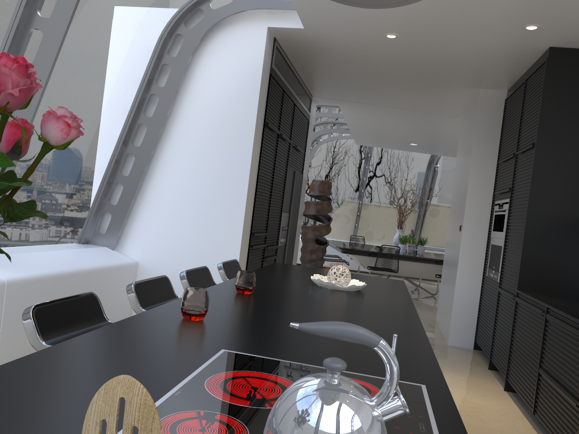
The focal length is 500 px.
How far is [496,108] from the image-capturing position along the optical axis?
5580 millimetres

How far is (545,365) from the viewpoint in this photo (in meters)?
3.36

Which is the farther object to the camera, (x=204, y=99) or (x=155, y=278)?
(x=204, y=99)

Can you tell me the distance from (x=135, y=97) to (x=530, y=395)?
4042 millimetres

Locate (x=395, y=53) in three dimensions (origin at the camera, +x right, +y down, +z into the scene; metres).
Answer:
(1.02, -1.57, 4.80)

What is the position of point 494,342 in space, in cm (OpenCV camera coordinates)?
(195, 119, 476)

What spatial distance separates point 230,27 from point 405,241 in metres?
6.20

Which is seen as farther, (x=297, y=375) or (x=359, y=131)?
(x=359, y=131)

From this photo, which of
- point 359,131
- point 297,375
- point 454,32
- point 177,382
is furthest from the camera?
point 359,131

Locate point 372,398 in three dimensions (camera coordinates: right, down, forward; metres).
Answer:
(0.15, 0.32, 0.88)

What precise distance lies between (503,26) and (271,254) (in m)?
3.25

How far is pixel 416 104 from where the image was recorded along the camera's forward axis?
668cm

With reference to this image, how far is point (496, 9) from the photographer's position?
11.9 feet

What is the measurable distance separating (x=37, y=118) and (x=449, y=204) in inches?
421

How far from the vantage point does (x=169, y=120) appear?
469 centimetres

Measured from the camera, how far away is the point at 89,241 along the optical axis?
4.74m

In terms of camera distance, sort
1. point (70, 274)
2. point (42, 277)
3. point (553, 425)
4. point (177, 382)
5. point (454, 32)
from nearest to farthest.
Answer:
point (177, 382), point (553, 425), point (42, 277), point (70, 274), point (454, 32)

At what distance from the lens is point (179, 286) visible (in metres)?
4.65

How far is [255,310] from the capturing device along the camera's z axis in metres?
2.02

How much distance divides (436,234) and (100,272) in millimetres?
10077

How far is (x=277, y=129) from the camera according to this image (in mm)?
5335

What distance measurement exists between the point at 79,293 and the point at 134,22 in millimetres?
2231

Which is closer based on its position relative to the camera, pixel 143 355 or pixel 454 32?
pixel 143 355
